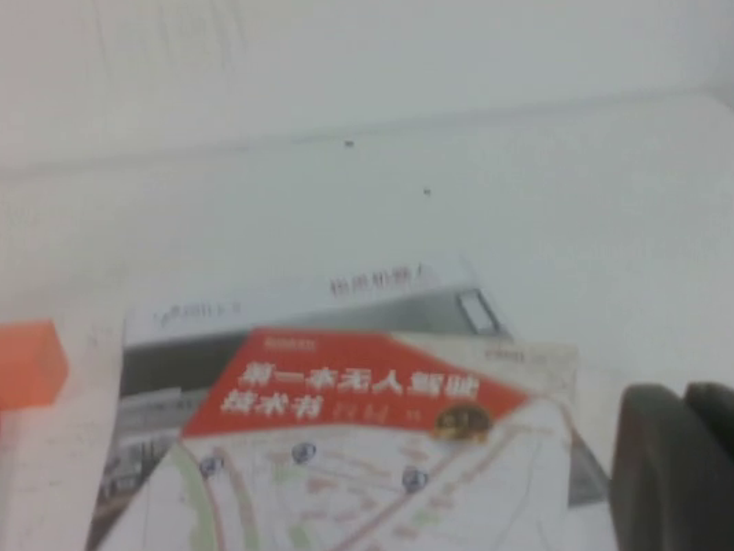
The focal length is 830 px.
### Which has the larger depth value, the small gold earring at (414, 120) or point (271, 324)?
I can't find the small gold earring in this picture.

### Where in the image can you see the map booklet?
(358, 474)

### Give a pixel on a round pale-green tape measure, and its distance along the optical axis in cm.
I don't see a round pale-green tape measure.

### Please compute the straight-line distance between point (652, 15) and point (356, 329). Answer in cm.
Approximately 46.7 centimeters

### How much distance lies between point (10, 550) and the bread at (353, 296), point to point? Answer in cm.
No bread in view, so I can't say.

